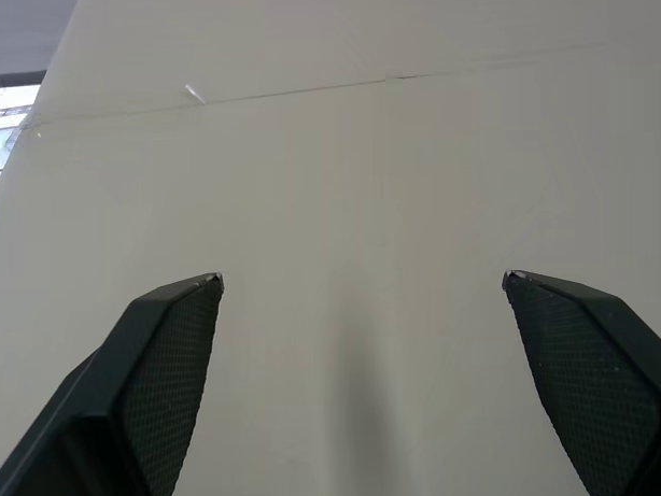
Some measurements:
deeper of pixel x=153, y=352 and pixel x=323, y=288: pixel x=323, y=288
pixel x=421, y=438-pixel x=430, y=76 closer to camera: pixel x=421, y=438
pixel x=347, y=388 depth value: 159 mm
